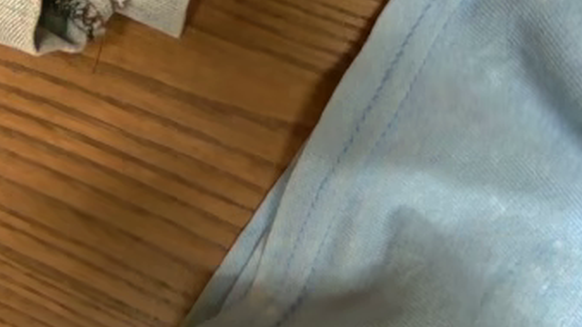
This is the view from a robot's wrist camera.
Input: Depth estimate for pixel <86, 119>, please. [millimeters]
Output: Somewhere near 162 mm.
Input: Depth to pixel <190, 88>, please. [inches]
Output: Approximately 6.2 in.
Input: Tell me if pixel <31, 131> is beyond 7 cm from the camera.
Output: yep
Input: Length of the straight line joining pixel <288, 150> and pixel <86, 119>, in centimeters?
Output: The distance is about 6.0 cm.
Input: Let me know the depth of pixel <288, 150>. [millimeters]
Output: Around 157 mm.
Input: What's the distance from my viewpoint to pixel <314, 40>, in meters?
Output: It's about 0.155 m away.
